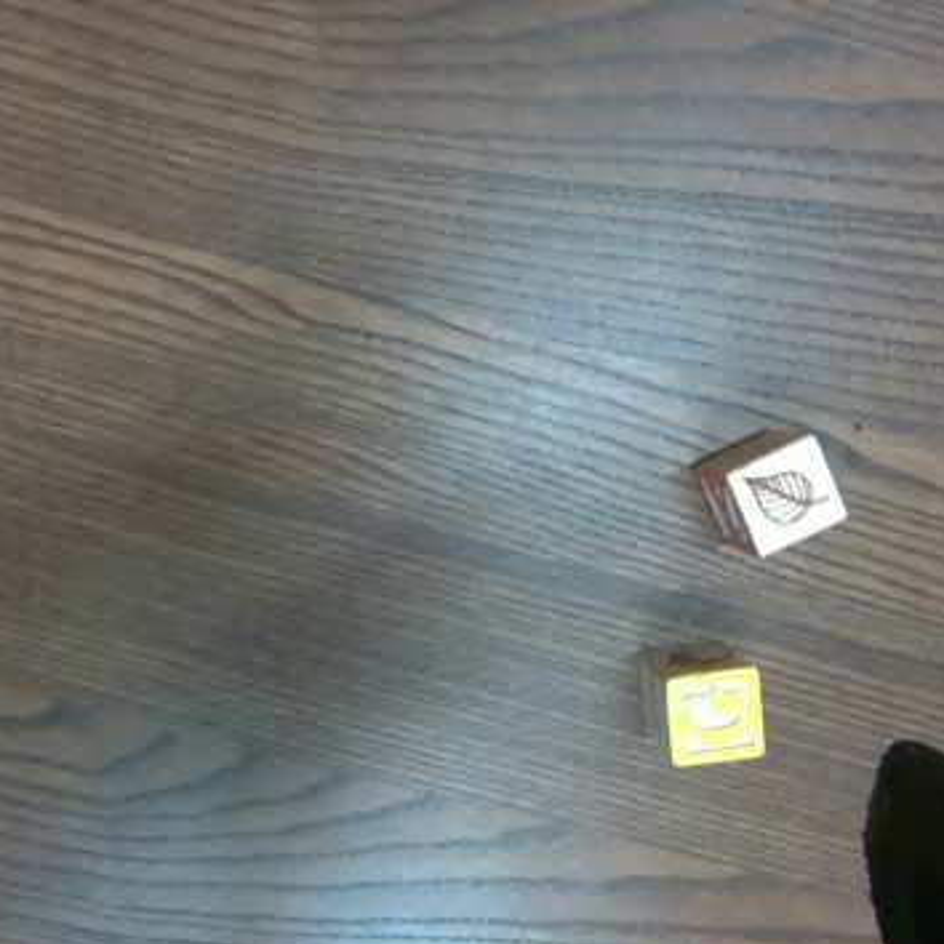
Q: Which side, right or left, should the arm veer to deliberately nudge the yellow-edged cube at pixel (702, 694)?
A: right
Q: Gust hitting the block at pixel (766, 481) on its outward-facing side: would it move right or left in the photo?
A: left
